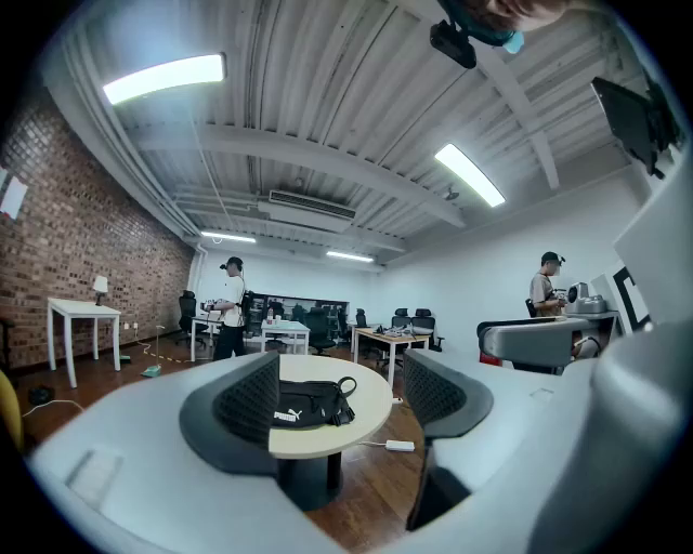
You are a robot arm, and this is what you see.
estimated 3D distance, point (309, 195) to the bag at (305, 406): 2.9 m.
estimated 3D distance, point (395, 268) to point (256, 302): 4.2 m.
estimated 3D distance, point (290, 243) to point (361, 222): 2.2 m.
estimated 3D distance, point (418, 213) to point (355, 249): 2.4 m.
viewer distance to the bag at (305, 406): 0.5 m.
point (355, 249) observed depth: 5.1 m.
point (309, 195) range from camera: 2.7 m.
